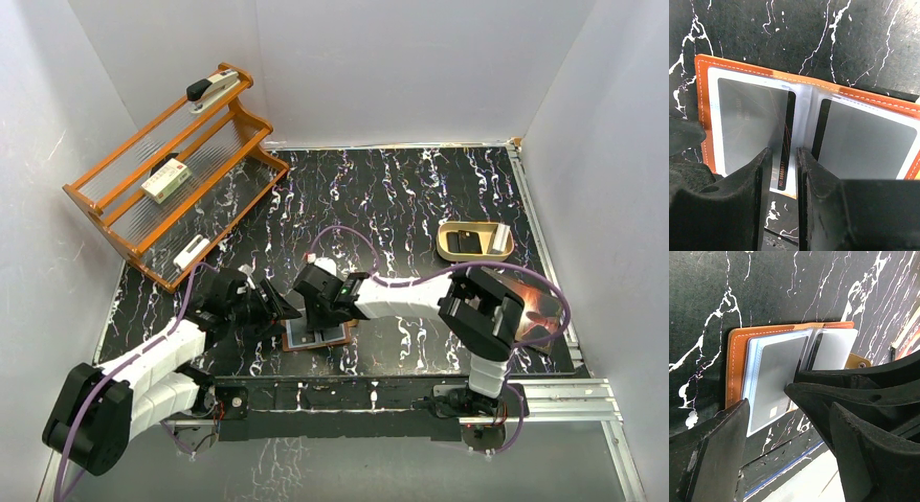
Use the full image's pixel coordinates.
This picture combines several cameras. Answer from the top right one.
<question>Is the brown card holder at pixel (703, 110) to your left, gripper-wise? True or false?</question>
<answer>True.</answer>
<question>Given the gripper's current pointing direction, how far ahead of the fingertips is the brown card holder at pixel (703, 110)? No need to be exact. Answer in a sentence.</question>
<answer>Along where the gripper points, the separation between its tips and the brown card holder at pixel (703, 110) is 1 in.</answer>
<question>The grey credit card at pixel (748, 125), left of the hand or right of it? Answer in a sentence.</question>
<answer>The side of the gripper that the grey credit card at pixel (748, 125) is on is the left.</answer>
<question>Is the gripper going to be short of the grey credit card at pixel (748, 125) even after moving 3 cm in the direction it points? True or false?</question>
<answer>False.</answer>
